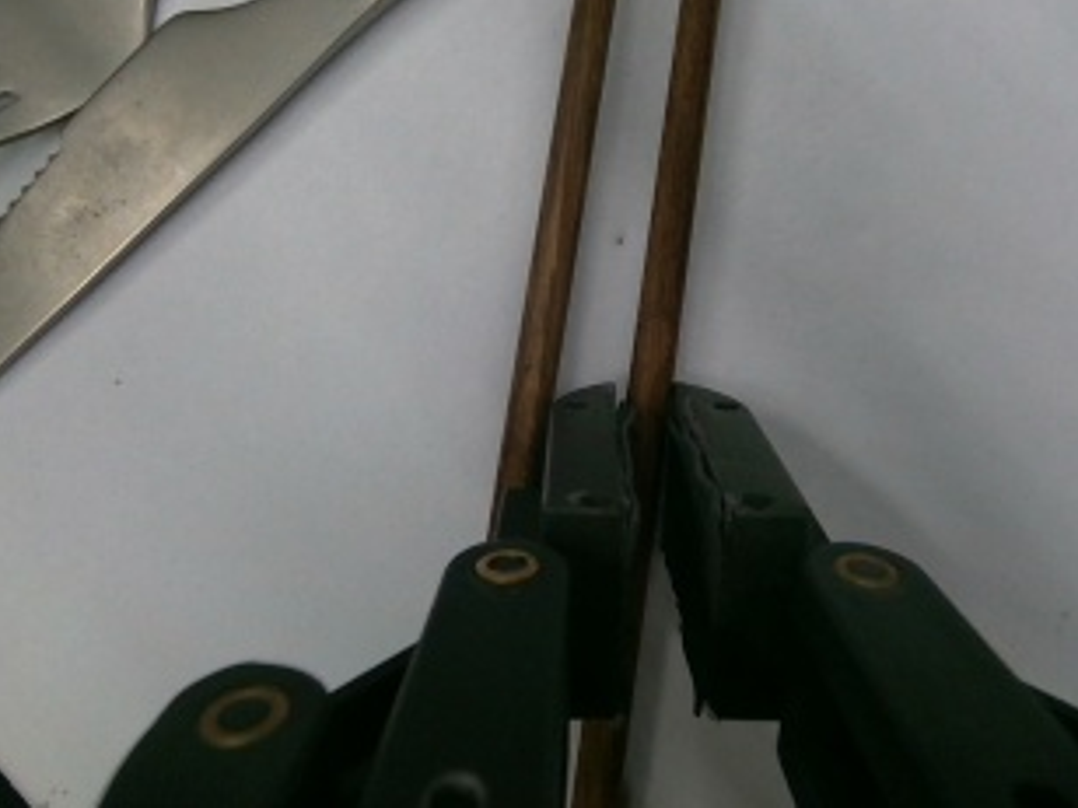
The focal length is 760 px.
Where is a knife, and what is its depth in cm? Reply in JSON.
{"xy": [225, 64], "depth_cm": 11.1}
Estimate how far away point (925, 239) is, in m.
0.109
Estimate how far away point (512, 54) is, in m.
0.112
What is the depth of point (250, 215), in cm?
11.2
